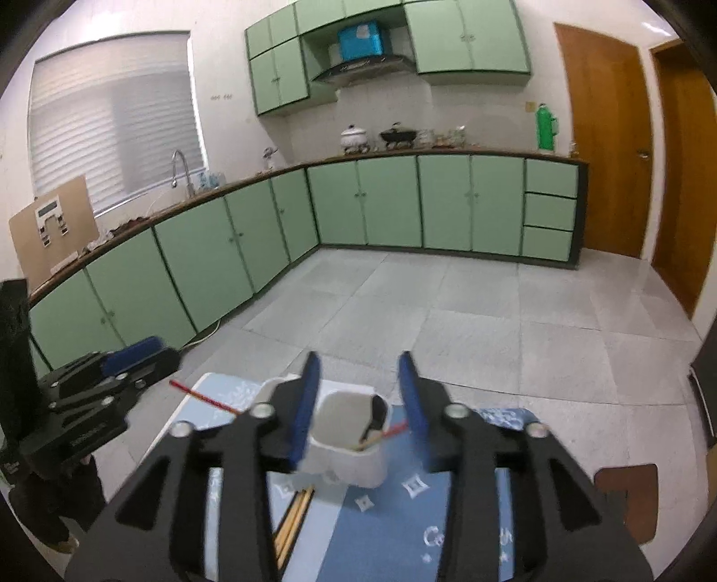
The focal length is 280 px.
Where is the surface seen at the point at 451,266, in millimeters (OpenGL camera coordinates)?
(630, 181, -1808)

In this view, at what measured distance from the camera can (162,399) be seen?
1057 millimetres

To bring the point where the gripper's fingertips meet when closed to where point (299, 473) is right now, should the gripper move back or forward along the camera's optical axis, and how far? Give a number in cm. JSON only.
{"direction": "forward", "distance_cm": 17.4}

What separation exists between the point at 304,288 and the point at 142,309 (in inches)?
41.62

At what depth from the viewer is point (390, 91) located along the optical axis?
6.220 ft

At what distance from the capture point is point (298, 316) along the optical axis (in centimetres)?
155.3

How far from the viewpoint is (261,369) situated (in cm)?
121.0

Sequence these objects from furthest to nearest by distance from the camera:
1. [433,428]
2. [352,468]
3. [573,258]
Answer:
[573,258] → [352,468] → [433,428]

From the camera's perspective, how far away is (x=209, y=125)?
170.2 centimetres

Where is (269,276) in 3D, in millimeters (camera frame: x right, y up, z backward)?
(-640, 121, -1883)

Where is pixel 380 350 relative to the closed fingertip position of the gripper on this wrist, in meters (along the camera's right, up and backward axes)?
(0.095, -0.225, -1.094)

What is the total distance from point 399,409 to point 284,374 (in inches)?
35.71

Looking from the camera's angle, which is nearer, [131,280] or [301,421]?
[301,421]

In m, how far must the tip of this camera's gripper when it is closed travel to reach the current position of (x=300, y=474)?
0.281

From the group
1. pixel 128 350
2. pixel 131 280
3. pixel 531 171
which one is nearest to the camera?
pixel 128 350

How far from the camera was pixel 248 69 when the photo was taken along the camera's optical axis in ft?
5.903

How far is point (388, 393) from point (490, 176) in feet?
4.722

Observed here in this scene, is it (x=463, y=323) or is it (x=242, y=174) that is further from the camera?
(x=242, y=174)

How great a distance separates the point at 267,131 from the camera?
7.388ft

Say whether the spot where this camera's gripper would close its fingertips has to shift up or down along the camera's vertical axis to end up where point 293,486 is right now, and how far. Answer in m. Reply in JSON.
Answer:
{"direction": "down", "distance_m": 0.216}

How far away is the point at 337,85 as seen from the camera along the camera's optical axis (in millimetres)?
1948

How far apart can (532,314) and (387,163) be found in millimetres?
1358

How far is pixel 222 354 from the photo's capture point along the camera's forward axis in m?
1.327

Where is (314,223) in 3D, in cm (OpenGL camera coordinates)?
(-39.2, 60.4, -231.9)

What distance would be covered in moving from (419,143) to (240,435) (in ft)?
7.218

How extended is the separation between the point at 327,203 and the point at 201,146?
1186mm
